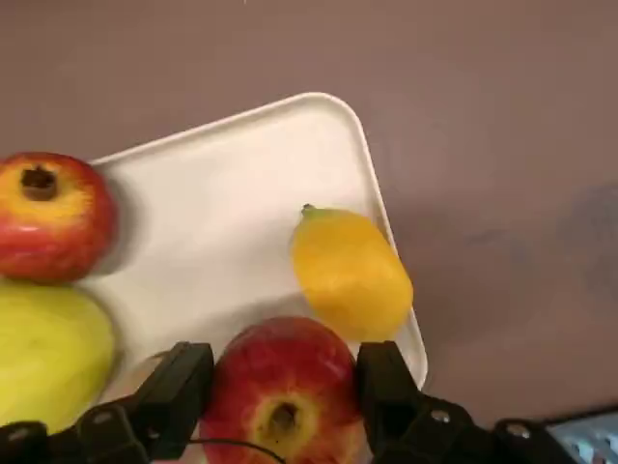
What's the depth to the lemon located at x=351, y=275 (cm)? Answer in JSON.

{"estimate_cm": 20.1}

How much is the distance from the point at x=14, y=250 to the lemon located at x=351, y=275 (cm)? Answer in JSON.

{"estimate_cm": 18.1}

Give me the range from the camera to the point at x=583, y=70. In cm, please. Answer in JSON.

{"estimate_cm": 24.7}

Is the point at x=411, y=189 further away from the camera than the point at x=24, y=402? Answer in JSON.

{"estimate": true}

